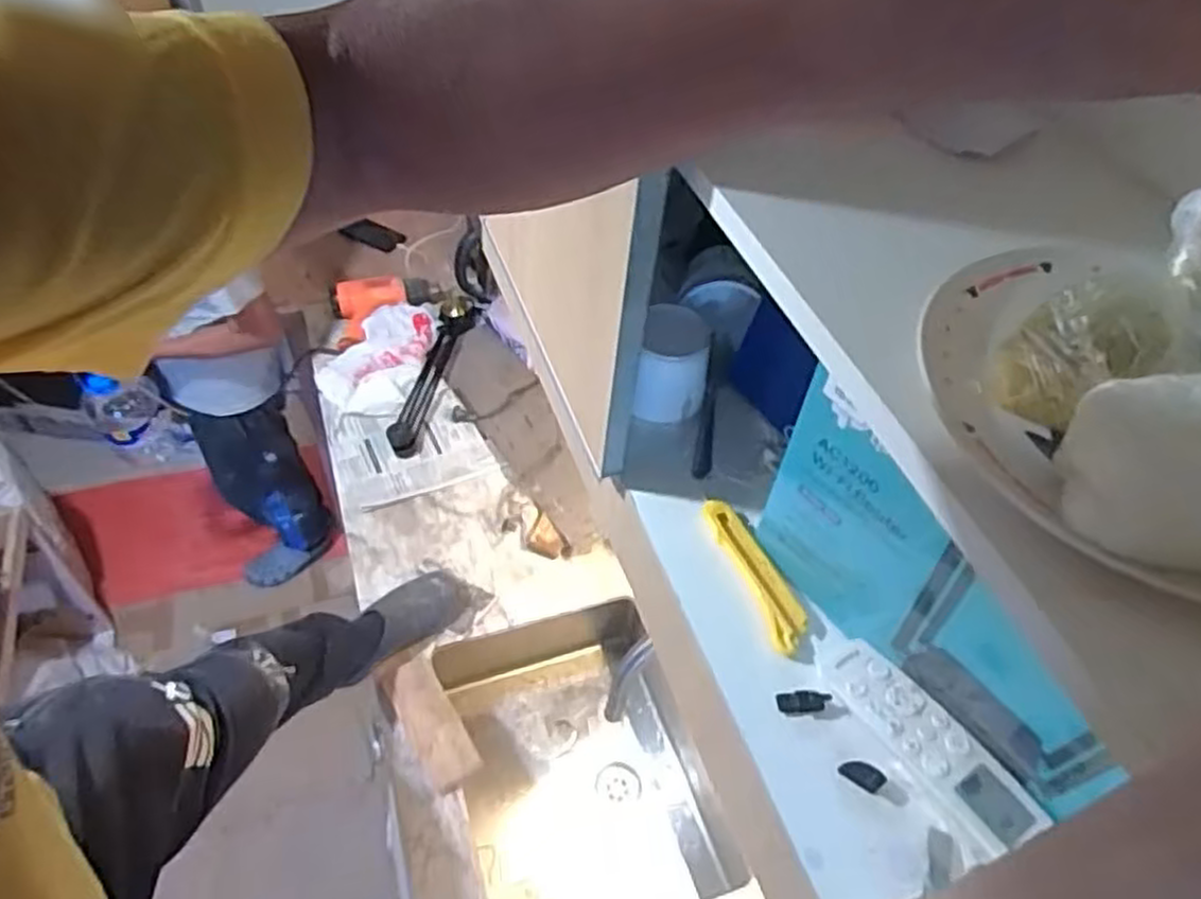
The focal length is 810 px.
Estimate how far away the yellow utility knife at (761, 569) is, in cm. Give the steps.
Edge pixels: (712, 500), (797, 654)
Actual size across the view ≈ 14.3 cm
Apparent size = √((797 - 712)² + (654 - 500)²) = 176 px
Distance from the camera = focal length × actual size / apparent size = 810 × 14.3 / 176 = 65.8 cm
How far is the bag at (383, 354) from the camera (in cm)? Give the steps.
Edge pixels: (329, 404), (434, 315)
Actual size across the view ≈ 29.0 cm
Apparent size = √((434 - 329)² + (404 - 315)²) = 138 px
Distance from the camera = focal length × actual size / apparent size = 810 × 29.0 / 138 = 170.2 cm
